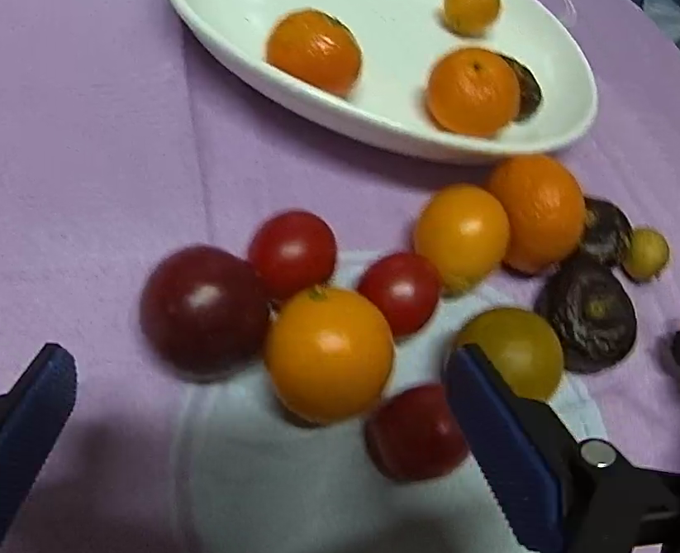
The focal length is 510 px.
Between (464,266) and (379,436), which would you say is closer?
(379,436)

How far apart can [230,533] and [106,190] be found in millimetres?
126

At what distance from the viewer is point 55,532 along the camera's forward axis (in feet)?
0.368

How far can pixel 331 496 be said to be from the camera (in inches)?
5.59

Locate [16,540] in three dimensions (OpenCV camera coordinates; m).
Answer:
(-0.085, 0.078, 0.107)

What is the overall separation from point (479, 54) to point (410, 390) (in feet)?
0.509

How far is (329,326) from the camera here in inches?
5.22

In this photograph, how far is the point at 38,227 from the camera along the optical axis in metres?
0.155

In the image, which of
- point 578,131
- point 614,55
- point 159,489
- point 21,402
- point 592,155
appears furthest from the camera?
point 614,55

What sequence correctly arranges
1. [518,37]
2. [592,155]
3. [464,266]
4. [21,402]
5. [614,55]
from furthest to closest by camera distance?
[614,55]
[518,37]
[592,155]
[464,266]
[21,402]

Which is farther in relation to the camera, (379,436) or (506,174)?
(506,174)

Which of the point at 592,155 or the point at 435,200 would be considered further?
the point at 592,155

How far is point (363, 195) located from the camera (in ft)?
0.673

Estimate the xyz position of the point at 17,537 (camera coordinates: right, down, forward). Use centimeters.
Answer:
(-8.4, 7.7, 10.7)

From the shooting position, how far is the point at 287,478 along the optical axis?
0.141m

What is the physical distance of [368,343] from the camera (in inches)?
5.33

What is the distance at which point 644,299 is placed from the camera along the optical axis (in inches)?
8.77

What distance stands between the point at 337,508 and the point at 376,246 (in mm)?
97

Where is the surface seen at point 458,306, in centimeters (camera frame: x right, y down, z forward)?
(4.5, 1.2, 19.0)

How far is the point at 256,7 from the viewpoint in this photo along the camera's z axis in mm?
252

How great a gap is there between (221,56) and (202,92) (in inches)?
1.03

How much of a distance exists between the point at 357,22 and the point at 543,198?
163 mm

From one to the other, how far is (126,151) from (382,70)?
139 mm
